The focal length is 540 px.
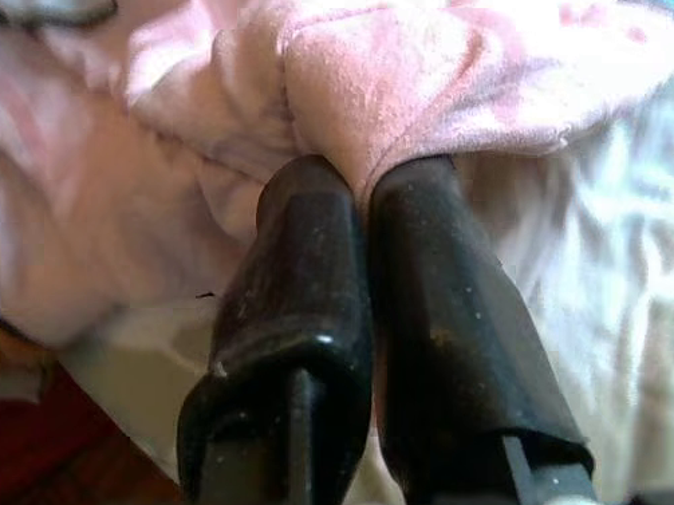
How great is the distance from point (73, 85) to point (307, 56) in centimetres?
19.2

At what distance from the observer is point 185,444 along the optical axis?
0.076 m

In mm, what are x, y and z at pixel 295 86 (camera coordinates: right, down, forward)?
(-7, -27, 87)

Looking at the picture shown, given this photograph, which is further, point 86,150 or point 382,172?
point 86,150

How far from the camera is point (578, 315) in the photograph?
236 mm

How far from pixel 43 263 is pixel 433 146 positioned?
21.8 centimetres

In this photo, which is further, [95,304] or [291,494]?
[95,304]

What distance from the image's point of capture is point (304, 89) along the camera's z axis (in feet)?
0.277

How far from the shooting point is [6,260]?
23.5 cm

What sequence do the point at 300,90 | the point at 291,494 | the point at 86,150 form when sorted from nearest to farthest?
the point at 291,494, the point at 300,90, the point at 86,150

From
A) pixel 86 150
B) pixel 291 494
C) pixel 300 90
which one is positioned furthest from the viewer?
pixel 86 150

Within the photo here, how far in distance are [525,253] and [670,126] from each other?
125 mm

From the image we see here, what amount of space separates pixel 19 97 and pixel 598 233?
0.278m

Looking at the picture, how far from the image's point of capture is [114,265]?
23.6cm

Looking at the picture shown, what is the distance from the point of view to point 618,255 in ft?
0.813

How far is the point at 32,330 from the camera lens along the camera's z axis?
0.245 metres

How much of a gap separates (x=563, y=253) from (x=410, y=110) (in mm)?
194

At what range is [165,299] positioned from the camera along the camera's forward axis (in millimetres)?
240

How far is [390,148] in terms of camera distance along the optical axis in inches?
2.91

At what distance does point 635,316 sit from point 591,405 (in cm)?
4.7

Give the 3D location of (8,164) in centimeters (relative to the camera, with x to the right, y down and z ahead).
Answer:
(-15.1, -4.1, 24.2)

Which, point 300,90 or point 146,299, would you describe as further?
point 146,299

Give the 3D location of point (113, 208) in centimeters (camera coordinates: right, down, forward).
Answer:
(-9.8, -1.9, 23.1)
